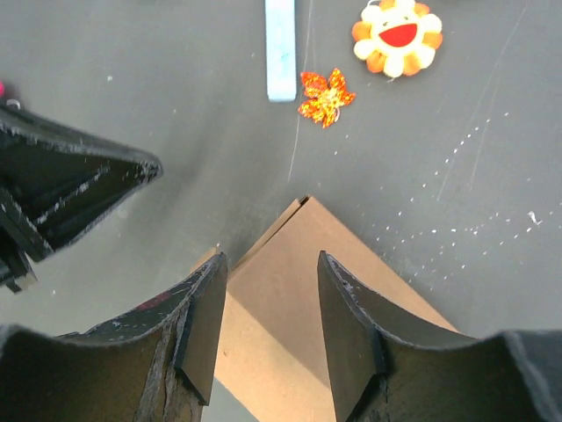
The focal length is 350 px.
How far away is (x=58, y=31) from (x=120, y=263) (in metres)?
0.21

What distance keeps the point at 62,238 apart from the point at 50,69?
0.19 m

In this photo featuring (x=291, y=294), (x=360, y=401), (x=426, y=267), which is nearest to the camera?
(x=360, y=401)

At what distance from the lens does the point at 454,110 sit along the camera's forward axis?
0.28 metres

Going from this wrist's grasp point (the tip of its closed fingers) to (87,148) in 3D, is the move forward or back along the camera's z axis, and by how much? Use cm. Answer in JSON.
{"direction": "forward", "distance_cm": 2.4}

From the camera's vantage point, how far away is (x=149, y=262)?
28.0 cm

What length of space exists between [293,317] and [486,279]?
0.18m

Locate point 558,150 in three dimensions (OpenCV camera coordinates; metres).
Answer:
(0.227, -0.052, 0.278)

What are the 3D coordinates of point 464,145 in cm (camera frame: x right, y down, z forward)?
(15.0, -5.6, 28.0)

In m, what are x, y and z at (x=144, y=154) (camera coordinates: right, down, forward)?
(-0.083, -0.036, 0.210)

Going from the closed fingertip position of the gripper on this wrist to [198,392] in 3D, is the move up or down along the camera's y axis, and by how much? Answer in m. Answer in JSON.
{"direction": "down", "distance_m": 0.030}

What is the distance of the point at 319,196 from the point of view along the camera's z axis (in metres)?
0.28

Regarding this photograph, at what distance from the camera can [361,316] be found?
8.3cm

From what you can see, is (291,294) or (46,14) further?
(46,14)

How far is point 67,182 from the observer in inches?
6.93

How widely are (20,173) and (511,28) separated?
1.194 ft

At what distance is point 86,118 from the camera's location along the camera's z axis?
0.942 ft

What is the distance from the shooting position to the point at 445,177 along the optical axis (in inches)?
10.99

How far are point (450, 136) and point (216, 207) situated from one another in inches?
7.88

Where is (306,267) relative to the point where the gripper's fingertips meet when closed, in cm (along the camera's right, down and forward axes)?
(1.9, 1.2, 5.7)

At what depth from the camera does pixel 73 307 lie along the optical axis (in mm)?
280

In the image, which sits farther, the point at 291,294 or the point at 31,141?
the point at 291,294

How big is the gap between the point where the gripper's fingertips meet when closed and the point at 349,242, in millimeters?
98

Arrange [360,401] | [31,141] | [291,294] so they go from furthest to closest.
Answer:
[291,294] > [31,141] > [360,401]

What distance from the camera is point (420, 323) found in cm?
7.9

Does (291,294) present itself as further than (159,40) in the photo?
No

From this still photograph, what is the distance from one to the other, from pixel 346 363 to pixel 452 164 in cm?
23.7
